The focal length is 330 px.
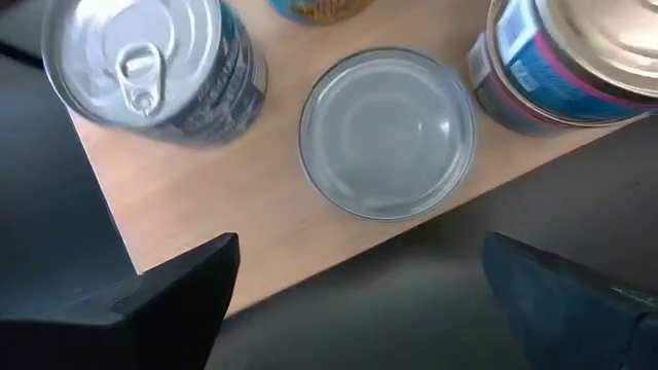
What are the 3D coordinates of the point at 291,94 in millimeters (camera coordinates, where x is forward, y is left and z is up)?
(204, 25, 58)

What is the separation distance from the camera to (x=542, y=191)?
0.222 meters

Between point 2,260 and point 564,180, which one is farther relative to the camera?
point 2,260

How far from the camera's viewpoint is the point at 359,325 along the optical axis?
23.7 centimetres

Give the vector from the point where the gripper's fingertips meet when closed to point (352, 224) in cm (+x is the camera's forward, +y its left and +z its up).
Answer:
(8.7, -0.2, -0.2)

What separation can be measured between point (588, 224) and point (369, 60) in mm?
183

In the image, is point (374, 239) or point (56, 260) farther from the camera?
point (56, 260)

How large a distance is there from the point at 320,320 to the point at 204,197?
0.390 ft

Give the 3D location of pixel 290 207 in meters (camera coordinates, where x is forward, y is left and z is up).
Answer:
(0.201, 0.025, -0.011)

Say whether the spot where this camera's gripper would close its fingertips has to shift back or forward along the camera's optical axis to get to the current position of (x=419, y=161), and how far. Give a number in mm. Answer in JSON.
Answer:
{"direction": "forward", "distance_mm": 46}

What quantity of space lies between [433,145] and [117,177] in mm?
198

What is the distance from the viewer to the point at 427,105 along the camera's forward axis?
0.511 feet

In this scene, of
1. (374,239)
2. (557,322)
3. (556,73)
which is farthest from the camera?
(374,239)

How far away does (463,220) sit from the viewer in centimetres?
22.8

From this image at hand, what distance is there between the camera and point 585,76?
10.8 centimetres

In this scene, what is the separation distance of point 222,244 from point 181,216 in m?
0.131

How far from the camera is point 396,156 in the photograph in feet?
0.516

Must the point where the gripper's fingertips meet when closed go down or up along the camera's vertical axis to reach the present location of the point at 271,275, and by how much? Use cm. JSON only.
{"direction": "down", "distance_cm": 3.4}

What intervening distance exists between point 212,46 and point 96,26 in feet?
0.181

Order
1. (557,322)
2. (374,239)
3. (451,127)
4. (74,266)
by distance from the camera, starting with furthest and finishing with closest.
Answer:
(74,266)
(374,239)
(451,127)
(557,322)

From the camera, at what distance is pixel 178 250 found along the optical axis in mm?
209

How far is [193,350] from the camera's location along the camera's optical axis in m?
0.078

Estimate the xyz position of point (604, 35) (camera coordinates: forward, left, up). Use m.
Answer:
(0.104, -0.086, 0.048)

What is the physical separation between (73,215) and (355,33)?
0.260 meters

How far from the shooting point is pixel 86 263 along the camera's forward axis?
0.859 feet

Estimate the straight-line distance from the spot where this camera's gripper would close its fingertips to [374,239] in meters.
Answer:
0.089

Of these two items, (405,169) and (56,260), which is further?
(56,260)
